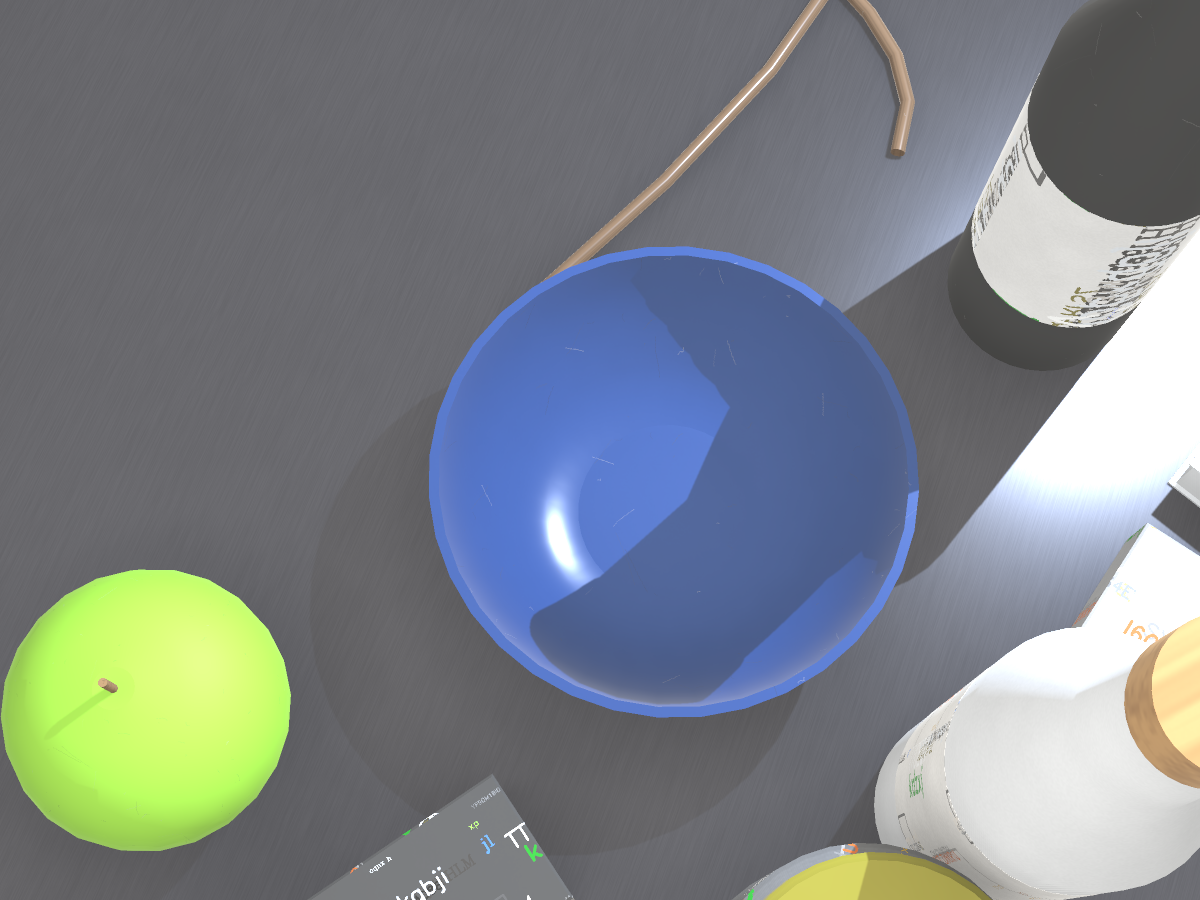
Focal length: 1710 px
Estimate how far from the lens the surface at column 788, row 853 is.
(1) 0.763 m (2) 0.520 m
(2)
what depth is the bowl located at column 673, row 482 at
(1) 1.068 m (2) 2.074 m (3) 0.550 m
(3)
Depth estimate for the surface at column 979, row 98, please.
(1) 0.594 m (2) 0.329 m (3) 0.182 m
(1)
How far is the surface at column 102, row 624 from me, looking through this camera?
(1) 0.470 m (2) 0.826 m
(1)
Could you tell me how far apart the bowl located at column 673, row 482 and the surface at column 399, row 704 really are?
(1) 0.029 m (2) 0.220 m (3) 0.112 m (4) 0.057 m
(3)
Depth estimate for the surface at column 527, row 440, please.
(1) 0.163 m (2) 0.244 m (3) 0.545 m (4) 0.365 m
(3)
What depth would a depth sensor at the camera report for the surface at column 399, row 704?
(1) 1.484 m (2) 0.320 m (3) 0.534 m (4) 0.890 m
(3)
